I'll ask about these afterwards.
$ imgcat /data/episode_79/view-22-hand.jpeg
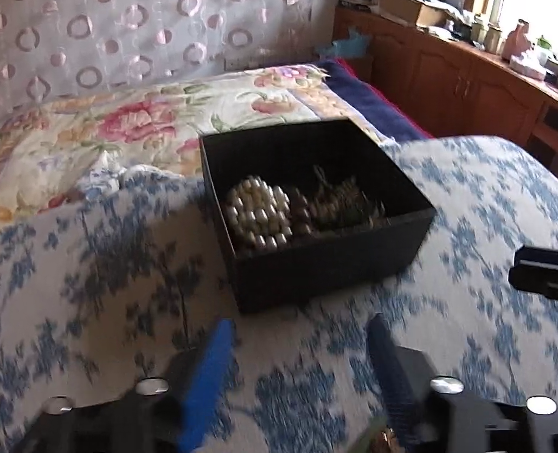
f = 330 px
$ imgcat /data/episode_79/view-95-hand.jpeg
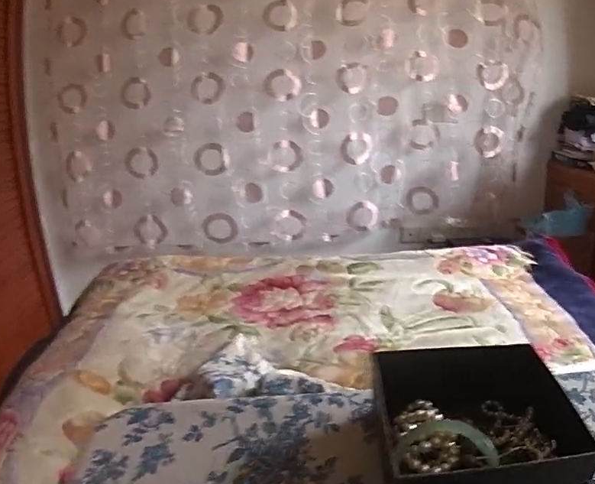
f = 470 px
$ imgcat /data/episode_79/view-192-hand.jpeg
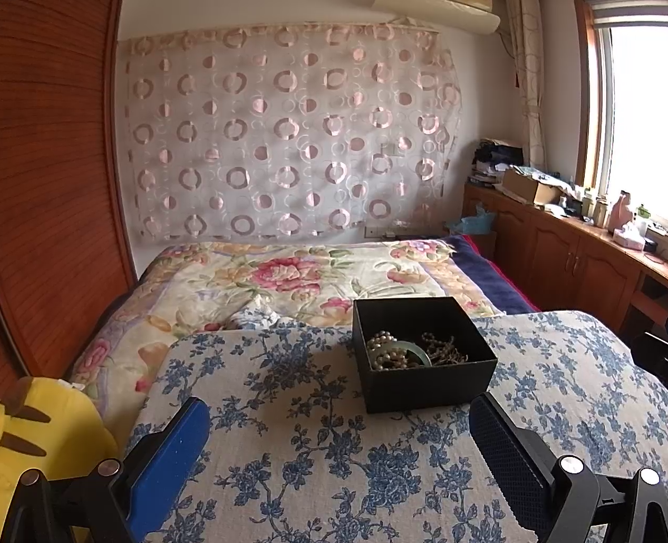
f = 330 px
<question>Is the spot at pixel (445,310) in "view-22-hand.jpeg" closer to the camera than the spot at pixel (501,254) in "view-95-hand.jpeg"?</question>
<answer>Yes</answer>
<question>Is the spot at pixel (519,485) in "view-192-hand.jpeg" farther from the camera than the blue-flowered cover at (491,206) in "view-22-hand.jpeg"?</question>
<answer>No</answer>
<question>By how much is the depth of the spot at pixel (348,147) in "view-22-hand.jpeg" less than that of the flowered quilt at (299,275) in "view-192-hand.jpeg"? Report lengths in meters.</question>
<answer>0.97 m</answer>
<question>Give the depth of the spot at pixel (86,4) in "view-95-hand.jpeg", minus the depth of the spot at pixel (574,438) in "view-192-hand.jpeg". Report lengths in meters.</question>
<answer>1.58 m</answer>
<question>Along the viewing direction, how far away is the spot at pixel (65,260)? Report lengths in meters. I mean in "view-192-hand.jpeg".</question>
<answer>Around 0.73 m</answer>
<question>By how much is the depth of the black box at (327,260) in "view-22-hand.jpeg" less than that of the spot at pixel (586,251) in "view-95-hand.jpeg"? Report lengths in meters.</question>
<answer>1.55 m</answer>
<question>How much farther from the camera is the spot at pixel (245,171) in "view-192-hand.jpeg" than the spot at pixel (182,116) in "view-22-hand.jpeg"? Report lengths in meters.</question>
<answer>0.98 m</answer>
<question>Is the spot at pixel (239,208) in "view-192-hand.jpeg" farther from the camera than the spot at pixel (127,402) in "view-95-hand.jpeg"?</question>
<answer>Yes</answer>
